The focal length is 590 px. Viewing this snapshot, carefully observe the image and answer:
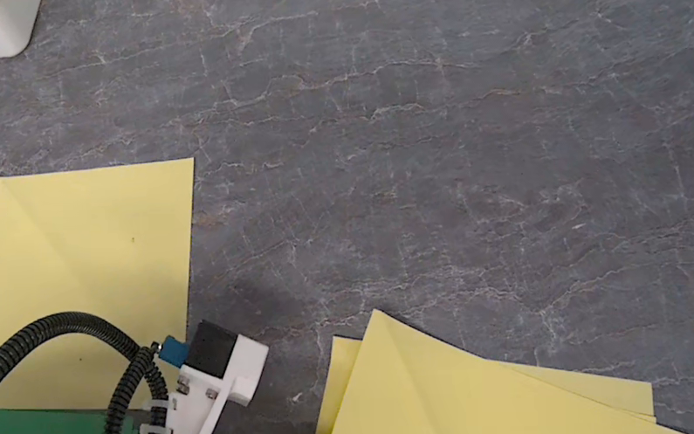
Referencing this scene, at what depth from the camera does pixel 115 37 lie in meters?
0.539

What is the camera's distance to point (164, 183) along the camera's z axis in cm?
47.3

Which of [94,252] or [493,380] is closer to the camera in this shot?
[493,380]

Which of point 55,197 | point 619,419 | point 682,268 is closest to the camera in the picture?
point 619,419

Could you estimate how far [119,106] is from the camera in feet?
1.664

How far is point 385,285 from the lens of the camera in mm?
434

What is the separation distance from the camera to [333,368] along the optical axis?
0.411 meters

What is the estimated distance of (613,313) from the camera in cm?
42.5

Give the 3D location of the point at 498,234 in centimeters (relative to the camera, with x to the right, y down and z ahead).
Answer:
(10.1, 1.2, 44.9)

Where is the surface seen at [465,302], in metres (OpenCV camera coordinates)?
(0.076, 0.055, 0.428)

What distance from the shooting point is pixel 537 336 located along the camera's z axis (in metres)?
0.419

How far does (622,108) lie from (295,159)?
0.240 meters

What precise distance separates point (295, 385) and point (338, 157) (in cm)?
17.0

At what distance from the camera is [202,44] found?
529 mm

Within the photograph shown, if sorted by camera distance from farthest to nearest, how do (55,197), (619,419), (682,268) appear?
(55,197) → (682,268) → (619,419)

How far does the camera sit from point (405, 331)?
421mm

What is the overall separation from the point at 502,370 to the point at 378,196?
0.142 metres

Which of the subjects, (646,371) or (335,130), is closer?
(646,371)

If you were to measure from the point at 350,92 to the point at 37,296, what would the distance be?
0.301 m

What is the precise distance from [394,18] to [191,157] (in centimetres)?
20.7

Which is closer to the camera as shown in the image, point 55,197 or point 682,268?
point 682,268

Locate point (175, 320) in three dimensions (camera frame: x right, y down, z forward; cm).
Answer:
(-13.1, 7.3, 42.5)

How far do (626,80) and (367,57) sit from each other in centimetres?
19.0
